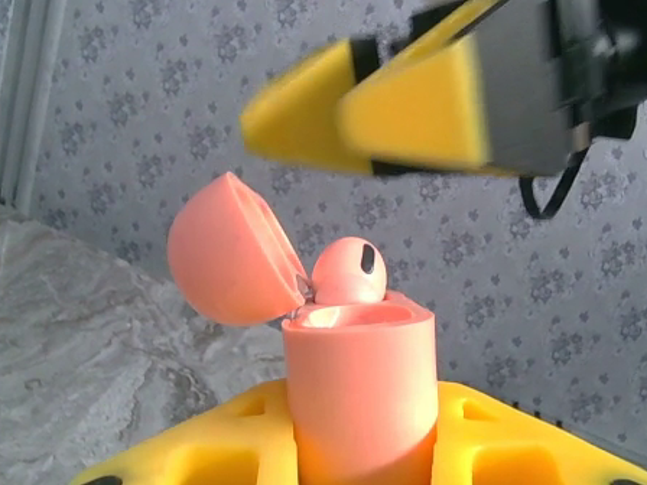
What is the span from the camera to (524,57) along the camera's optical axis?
0.15 m

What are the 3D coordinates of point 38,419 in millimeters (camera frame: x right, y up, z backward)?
(-229, -142, -476)

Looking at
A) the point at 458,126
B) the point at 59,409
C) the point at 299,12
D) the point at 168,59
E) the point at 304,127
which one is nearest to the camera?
the point at 458,126

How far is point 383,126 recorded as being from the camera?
5.96 inches

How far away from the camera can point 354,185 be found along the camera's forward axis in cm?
69.5

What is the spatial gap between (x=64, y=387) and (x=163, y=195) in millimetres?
314

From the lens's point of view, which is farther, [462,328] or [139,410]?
[462,328]

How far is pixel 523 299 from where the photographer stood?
0.69m

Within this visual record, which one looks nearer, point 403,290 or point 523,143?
point 523,143

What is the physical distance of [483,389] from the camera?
0.74 meters

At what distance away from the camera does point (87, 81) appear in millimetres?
737

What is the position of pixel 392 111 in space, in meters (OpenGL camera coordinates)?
(0.019, 0.035, -0.150)

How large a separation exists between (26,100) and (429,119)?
0.74 m

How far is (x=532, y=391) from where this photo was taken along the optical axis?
2.373ft

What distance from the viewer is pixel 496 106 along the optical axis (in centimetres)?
15.1

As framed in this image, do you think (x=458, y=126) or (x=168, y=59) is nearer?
(x=458, y=126)

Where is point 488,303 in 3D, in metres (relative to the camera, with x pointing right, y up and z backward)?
(0.206, -0.076, -0.701)

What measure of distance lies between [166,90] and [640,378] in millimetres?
690

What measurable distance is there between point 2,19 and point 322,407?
78.0 centimetres

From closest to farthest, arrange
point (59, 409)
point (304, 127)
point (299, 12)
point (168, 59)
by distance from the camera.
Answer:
point (304, 127) < point (59, 409) < point (299, 12) < point (168, 59)

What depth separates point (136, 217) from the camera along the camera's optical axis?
784mm

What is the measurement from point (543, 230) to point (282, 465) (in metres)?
0.65
